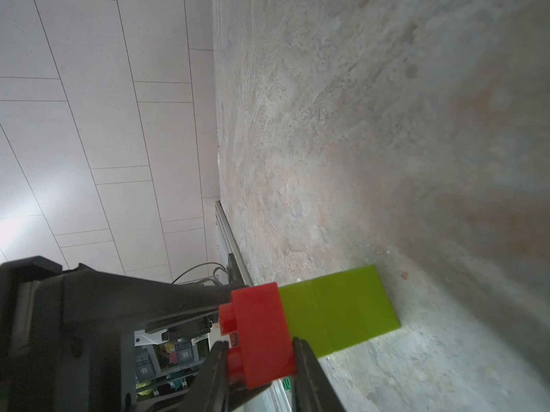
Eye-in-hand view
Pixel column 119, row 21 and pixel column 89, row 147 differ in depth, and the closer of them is pixel column 119, row 21.
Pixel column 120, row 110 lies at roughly 52.0 centimetres from the camera.
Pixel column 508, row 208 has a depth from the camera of 7.6 centimetres.
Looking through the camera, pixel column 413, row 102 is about 10.0 centimetres away.
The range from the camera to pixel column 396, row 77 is 10.6 centimetres.
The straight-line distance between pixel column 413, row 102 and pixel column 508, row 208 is 4.9 centimetres.
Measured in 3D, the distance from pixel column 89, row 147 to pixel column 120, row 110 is 11.4 centimetres.
